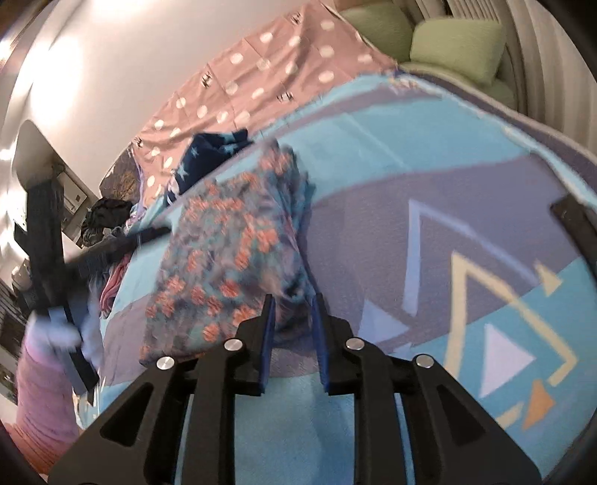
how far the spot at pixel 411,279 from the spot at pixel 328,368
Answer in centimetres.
9.7 centimetres

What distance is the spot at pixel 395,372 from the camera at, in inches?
Its depth is about 2.5 inches.

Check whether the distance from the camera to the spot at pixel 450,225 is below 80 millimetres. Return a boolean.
False

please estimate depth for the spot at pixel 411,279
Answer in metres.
Somewhere near 0.139 metres.

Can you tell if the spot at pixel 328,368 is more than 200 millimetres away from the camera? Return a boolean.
False

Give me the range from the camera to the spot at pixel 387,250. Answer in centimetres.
About 16.3 centimetres.

